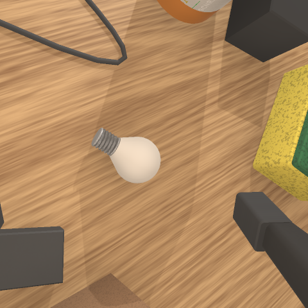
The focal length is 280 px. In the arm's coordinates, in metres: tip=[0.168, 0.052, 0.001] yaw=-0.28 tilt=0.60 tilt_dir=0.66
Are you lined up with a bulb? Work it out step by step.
Bulb: at (129, 155)
Going straight down, the gripper lands at: (82, 199)
Error right in the image ≈ 0.020 m
Error up in the image ≈ 0.024 m
Image right, in the arm's axes = (cos(yaw), sin(yaw)) = (cos(-0.28), sin(-0.28)) = (0.961, -0.276)
Image up, in the arm's axes = (-sin(yaw), cos(yaw)) = (0.276, 0.961)
Move = error right × image right + error up × image up = 0.020 × (0.961, -0.276) + 0.024 × (0.276, 0.961) = (0.026, 0.018) m
Target = tip + move = (0.168, 0.052) + (0.026, 0.018) = (0.194, 0.070) m
Distance to move = √(0.026² + 0.018²) = 0.032 m
Lined up (within 0.02 m)? 0.032 ≥ 0.02, so no
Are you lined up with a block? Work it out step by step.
Block: at (14, 262)
Going straight down, the gripper lands at: (82, 199)
Error right in the image ≈ -0.037 m
Error up in the image ≈ -0.026 m
Image right, in the arm's axes = (cos(yaw), sin(yaw)) = (cos(-0.28), sin(-0.28)) = (0.961, -0.276)
Image up, in the arm's axes = (-sin(yaw), cos(yaw)) = (0.276, 0.961)
Move = error right × image right + error up × image up = -0.037 × (0.961, -0.276) + (-0.026) × (0.276, 0.961) = (-0.043, -0.015) m
Target = tip + move = (0.168, 0.052) + (-0.043, -0.015) = (0.125, 0.037) m
Distance to move = √((-0.043)² + (-0.015)²) = 0.046 m
Lined up (within 0.02 m)? 0.046 ≥ 0.02, so no
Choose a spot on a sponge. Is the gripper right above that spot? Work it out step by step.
Sponge: at (294, 135)
Going straight down, the gripper lands at: (82, 199)
Error right in the image ≈ 0.142 m
Error up in the image ≈ 0.039 m
Image right, in the arm's axes = (cos(yaw), sin(yaw)) = (cos(-0.28), sin(-0.28)) = (0.961, -0.276)
Image up, in the arm's axes = (-sin(yaw), cos(yaw)) = (0.276, 0.961)
Move = error right × image right + error up × image up = 0.142 × (0.961, -0.276) + 0.039 × (0.276, 0.961) = (0.147, -0.002) m
Target = tip + move = (0.168, 0.052) + (0.147, -0.002) = (0.315, 0.050) m
Distance to move = √(0.147² + (-0.002)²) = 0.147 m
Lined up (within 0.02 m)? 0.147 ≥ 0.02, so no
